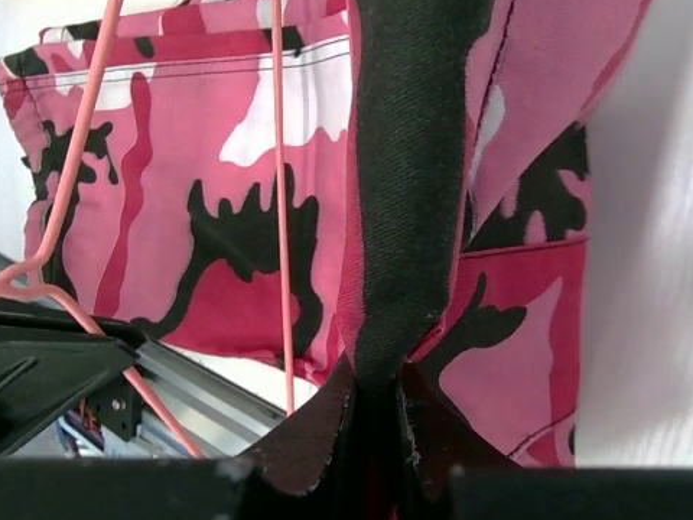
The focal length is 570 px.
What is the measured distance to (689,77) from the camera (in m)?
0.198

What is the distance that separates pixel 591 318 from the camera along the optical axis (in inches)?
8.98

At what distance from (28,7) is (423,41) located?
0.535 m

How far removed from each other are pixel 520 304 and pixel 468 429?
0.115 m

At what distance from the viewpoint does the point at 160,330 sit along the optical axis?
14.77 inches

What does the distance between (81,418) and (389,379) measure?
1.672 ft

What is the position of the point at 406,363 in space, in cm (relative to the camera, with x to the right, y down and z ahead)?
(1.4, 2.3, 12.6)

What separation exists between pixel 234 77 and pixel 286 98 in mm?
37

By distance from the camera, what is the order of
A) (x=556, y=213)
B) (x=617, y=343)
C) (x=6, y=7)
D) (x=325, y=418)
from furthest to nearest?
(x=6, y=7) → (x=617, y=343) → (x=556, y=213) → (x=325, y=418)

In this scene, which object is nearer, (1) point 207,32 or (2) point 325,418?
(2) point 325,418

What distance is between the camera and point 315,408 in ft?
0.329

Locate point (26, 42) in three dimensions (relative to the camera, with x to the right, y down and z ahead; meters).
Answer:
(-0.282, -0.192, 0.530)

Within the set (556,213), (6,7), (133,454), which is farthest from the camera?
(6,7)

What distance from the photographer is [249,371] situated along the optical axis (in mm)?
376

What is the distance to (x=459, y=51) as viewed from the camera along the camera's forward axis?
0.106 metres

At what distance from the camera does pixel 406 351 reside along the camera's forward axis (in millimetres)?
113

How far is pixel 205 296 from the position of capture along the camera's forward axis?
357 millimetres

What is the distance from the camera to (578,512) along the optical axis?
0.030 metres

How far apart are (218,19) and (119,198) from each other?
141mm

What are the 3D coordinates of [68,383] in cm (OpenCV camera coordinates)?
(-10.8, 4.8, 22.4)

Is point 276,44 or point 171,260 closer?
point 276,44

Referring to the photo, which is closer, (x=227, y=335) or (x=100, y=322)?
(x=100, y=322)

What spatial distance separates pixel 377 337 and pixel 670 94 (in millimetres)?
163
